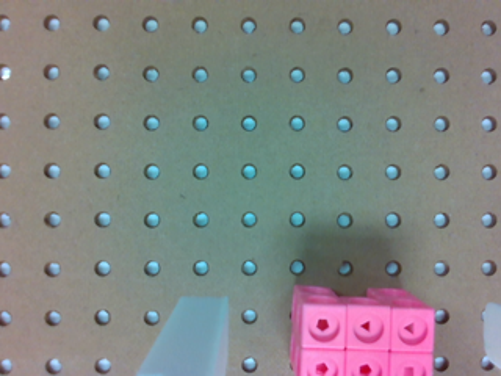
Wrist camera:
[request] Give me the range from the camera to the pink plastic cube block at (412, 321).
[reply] approximately 215 mm
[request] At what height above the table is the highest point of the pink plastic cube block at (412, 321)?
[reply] approximately 40 mm
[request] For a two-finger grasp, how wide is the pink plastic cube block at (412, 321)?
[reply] approximately 18 mm
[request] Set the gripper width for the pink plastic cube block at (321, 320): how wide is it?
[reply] approximately 21 mm
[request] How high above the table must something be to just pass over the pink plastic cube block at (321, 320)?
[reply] approximately 40 mm
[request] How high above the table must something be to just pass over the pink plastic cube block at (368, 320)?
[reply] approximately 40 mm
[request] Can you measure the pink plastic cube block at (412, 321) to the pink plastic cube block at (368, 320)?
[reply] approximately 19 mm
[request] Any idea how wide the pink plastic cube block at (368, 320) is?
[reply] approximately 19 mm
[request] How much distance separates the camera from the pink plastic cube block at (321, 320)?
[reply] approximately 222 mm
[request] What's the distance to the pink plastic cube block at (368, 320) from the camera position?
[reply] approximately 215 mm
